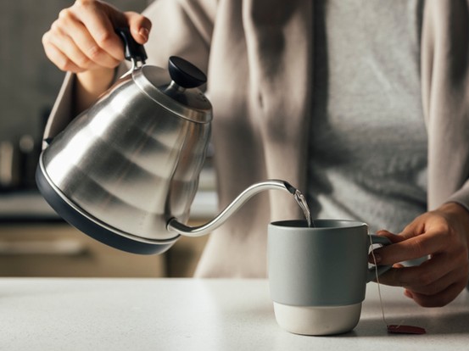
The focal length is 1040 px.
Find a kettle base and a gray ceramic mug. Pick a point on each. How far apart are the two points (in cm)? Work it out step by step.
Kettle base: pixel (94, 225), depth ≈ 89.9 cm
Gray ceramic mug: pixel (320, 274), depth ≈ 84.2 cm
Offset across the image ≈ 19.7 cm
Depth offset = 89.9 - 84.2 = 5.7 cm
Distance = √(offset across the image² + depth offset²) = √(19.7² + 5.7²) = 20.5 cm
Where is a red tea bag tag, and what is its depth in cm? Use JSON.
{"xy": [405, 329], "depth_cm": 87.5}
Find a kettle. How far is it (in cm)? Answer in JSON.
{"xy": [137, 158], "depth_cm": 90.1}
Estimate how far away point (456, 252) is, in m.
0.970
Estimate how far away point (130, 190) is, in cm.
90.0
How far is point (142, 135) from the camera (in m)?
0.904
